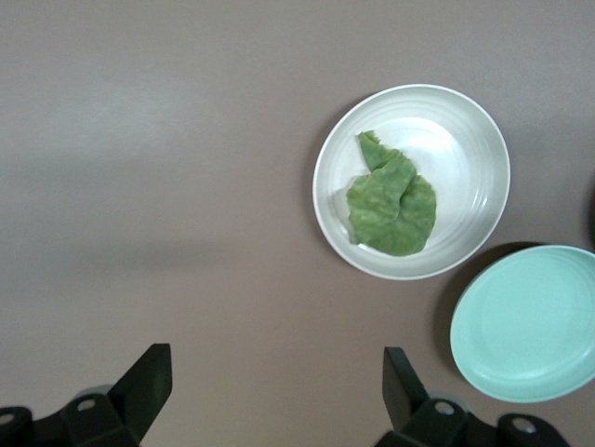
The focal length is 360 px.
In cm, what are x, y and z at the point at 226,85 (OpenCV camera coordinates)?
(-7.4, -14.2, 35.9)

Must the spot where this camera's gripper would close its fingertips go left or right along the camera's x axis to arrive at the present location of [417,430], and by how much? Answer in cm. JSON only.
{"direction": "right", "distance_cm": 4.1}

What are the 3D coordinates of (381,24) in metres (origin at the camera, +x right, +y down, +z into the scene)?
(0.078, -0.195, 0.345)

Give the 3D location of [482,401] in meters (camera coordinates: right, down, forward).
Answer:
(0.235, 0.224, 0.459)

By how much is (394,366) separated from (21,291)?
46.1 cm

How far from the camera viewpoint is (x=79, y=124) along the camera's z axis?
1.208ft

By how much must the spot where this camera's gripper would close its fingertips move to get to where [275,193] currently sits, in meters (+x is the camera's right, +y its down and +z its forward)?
(-0.016, -0.099, 0.225)

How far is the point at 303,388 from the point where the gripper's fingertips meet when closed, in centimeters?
32.2

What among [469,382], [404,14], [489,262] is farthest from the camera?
[469,382]

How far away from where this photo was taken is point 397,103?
355 mm

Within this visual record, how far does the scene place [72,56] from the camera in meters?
0.35

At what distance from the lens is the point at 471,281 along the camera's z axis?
1.293 feet

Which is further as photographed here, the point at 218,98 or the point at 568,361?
the point at 568,361

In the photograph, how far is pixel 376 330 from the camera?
1.418 ft

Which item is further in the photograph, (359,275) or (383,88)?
(359,275)

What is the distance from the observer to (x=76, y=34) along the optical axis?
34.6cm

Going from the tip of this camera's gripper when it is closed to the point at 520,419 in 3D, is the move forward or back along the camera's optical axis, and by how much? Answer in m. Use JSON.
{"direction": "back", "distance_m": 0.068}

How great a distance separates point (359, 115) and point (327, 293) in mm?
200

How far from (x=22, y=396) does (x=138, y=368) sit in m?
0.47

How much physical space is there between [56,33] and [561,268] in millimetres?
583

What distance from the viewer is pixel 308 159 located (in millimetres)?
380

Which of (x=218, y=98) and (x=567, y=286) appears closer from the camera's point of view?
(x=218, y=98)

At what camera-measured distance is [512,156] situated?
378 mm

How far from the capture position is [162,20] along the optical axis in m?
0.34

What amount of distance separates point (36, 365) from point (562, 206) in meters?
0.65

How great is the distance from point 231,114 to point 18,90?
21.5 centimetres

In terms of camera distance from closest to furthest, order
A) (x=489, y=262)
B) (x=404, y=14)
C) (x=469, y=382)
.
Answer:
(x=404, y=14) → (x=489, y=262) → (x=469, y=382)
